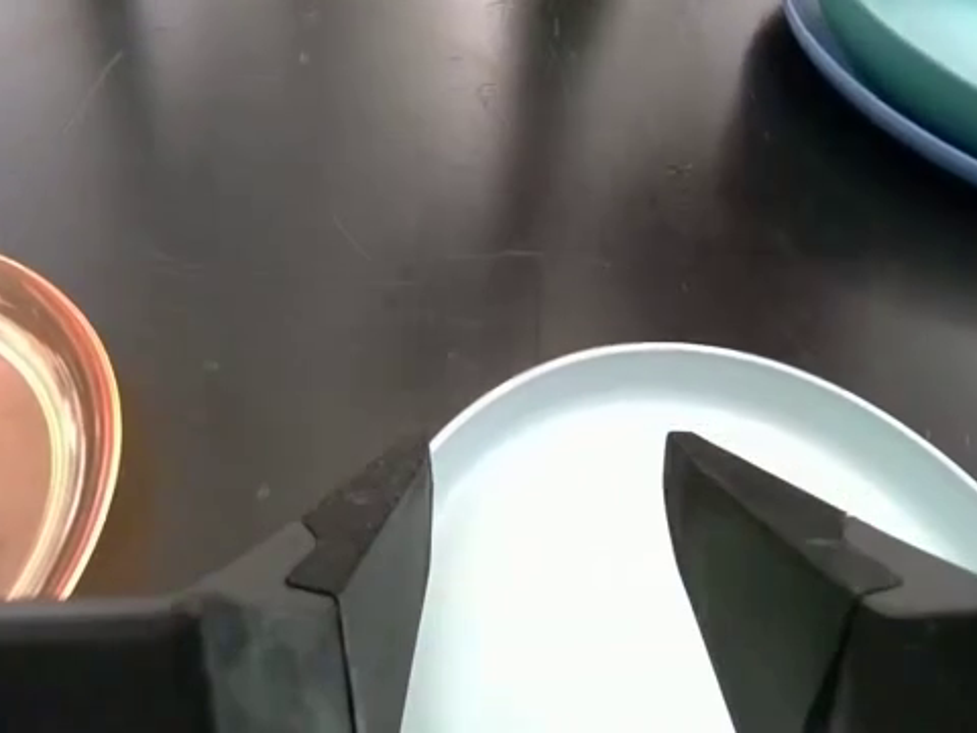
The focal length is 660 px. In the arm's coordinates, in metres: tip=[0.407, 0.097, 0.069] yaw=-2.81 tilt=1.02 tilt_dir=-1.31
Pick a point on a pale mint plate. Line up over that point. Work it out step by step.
Pale mint plate: pixel (646, 508)
Going straight down, the gripper lands at: (492, 607)
Offset right in the picture ≈ 0.043 m
Offset up in the picture ≈ 0.030 m
Picture right, in the arm's axes = (cos(yaw), sin(yaw)) = (cos(-2.81), sin(-2.81)) = (-0.946, -0.326)
Picture up, in the arm's axes = (-sin(yaw), cos(yaw)) = (0.326, -0.946)
Move = offset right * picture right + offset up * picture up = 0.043 * (-0.946, -0.326) + 0.030 * (0.326, -0.946) = (-0.031, -0.042) m
New position = tip + move = (0.407, 0.097) + (-0.031, -0.042) = (0.376, 0.055) m
Length of the move = sqrt((-0.031)^2 + (-0.042)^2) = 0.052 m
Lined up before moving (within 0.02 m)? 0.052 >= 0.02, so no
